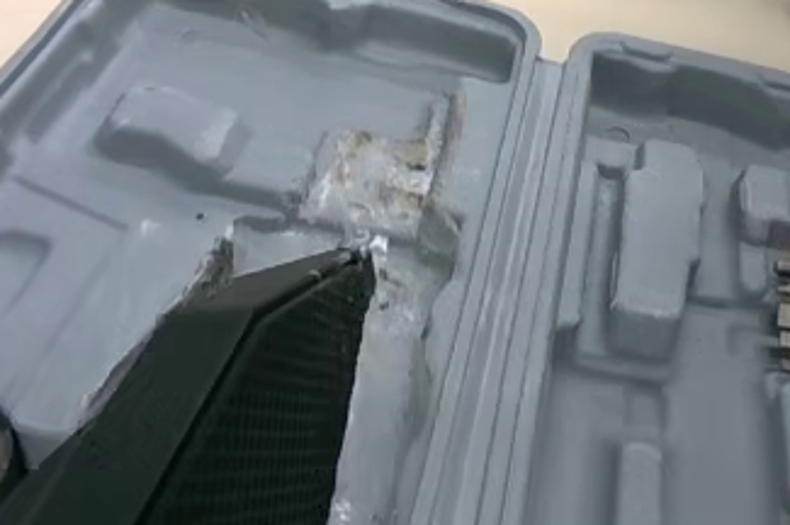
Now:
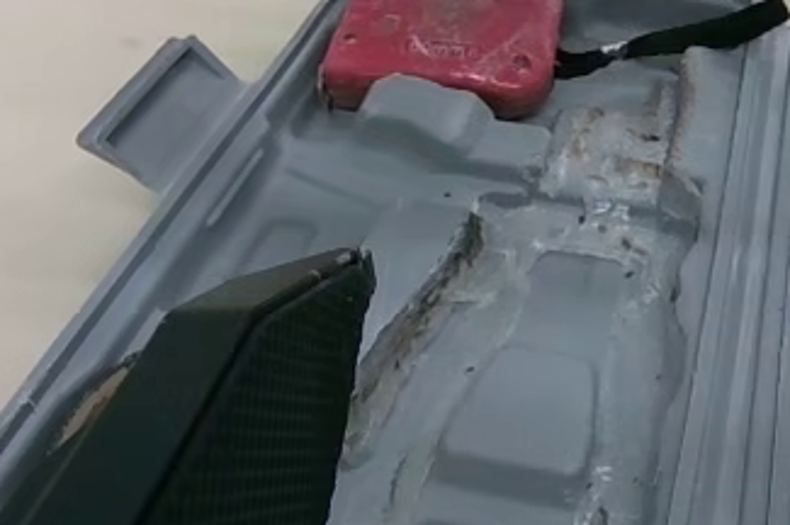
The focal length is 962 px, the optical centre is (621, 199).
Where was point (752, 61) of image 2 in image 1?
[520, 97]
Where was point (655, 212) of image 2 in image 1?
[414, 244]
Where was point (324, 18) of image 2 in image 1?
[70, 16]
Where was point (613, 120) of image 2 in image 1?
[380, 146]
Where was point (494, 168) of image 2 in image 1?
[252, 191]
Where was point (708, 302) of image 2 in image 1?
[457, 342]
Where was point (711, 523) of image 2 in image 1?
out of view
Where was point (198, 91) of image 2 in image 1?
out of view
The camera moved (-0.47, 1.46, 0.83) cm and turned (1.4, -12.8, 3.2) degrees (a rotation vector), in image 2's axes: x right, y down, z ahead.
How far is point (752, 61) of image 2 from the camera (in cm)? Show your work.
Same point in image 1: (520, 97)
Lens distortion: small
Corrected for the turn = (520, 97) rotated by (-1.4, 12.8, -3.2) degrees = (731, 120)
Parallax in y = 120 - 61 = 59 px
Pixels from centre = 120 - 199 = -79 px
Depth = (focal length × move down - pixels from centre × move ahead) / parallax = (962 × 1.46 - (-79) × 0.83) / 59 = (1404.52 - (-65.57)) / 59 = 1470.09 / 59 = 24.9 cm
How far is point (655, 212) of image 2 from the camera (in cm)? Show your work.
Same point in image 1: (414, 244)
Lens distortion: small
Corrected for the turn = (414, 244) rotated by (-1.4, 12.8, -3.2) degrees = (635, 272)
Parallax in y = 272 - 212 = 60 px
Pixels from centre = 272 - 199 = 73 px
Depth = (focal length × move down - pixels from centre × move ahead) / parallax = (962 × 1.46 - 73 × 0.83) / 60 = (1404.52 - 60.59) / 60 = 1343.93 / 60 = 22.4 cm
